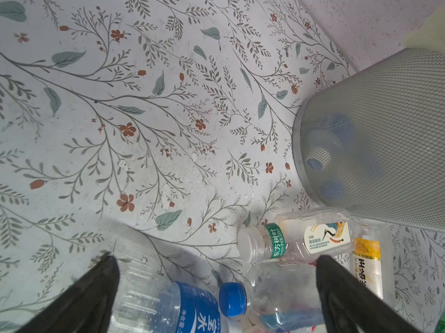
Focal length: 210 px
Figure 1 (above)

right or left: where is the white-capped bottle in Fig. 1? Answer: right
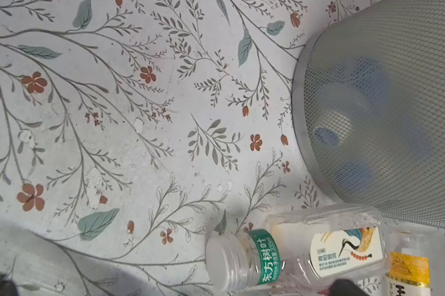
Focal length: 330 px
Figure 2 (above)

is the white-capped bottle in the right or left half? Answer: right
